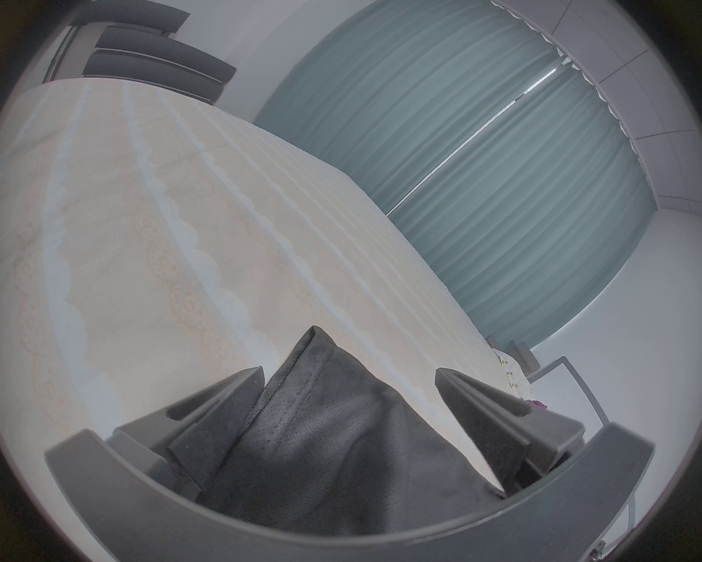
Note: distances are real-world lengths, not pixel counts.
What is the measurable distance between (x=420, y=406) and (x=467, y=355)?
359 mm

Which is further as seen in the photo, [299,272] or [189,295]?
[299,272]

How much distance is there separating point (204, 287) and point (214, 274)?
0.45 inches

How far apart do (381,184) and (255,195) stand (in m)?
1.300

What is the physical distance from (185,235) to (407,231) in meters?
1.380

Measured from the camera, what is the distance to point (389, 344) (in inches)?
7.36

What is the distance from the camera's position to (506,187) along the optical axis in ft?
3.249

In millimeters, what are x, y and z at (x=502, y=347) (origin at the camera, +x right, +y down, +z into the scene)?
(1340, 589, 1335)

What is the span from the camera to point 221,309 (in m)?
0.088

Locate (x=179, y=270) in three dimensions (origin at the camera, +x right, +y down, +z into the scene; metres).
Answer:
(-0.091, -0.005, 0.080)

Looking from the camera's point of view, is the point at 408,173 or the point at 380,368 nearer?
the point at 380,368

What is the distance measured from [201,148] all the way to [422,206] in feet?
4.369

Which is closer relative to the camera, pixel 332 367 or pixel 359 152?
pixel 332 367

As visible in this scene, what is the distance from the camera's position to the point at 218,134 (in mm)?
210

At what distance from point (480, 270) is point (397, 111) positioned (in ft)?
4.294

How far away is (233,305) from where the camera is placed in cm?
9.5

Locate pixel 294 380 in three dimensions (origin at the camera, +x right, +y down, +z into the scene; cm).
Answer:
(-3.0, 5.3, 9.2)

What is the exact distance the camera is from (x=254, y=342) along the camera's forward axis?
0.091m

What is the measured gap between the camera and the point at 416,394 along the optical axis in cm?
16.3

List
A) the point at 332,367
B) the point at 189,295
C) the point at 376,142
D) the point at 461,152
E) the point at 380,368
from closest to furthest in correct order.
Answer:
the point at 189,295, the point at 332,367, the point at 380,368, the point at 461,152, the point at 376,142

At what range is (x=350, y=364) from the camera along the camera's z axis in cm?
12.2

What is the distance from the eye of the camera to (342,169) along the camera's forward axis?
134.1 centimetres

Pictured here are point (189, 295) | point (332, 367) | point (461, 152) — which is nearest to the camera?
point (189, 295)
